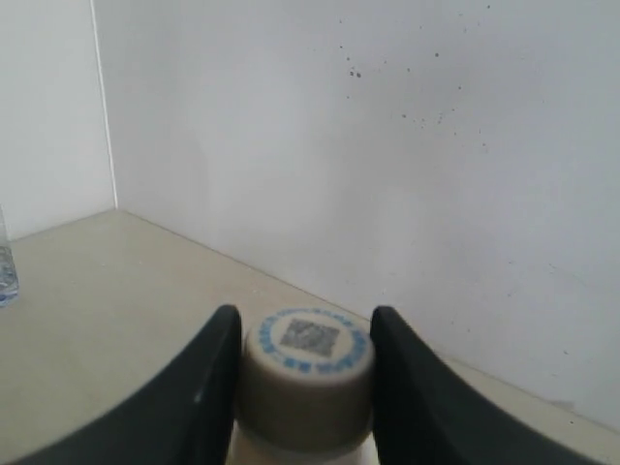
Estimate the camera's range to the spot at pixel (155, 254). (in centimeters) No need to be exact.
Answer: Close to 77 cm.
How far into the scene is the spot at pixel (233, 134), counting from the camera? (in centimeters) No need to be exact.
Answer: The spot at pixel (233, 134) sits about 68 cm away.
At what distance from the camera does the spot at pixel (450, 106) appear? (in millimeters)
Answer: About 483 mm.
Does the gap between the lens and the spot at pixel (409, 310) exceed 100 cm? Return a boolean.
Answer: false
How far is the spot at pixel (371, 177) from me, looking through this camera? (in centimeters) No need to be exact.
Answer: Maybe 56 cm.
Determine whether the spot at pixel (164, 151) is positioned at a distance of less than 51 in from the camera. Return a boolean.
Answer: true
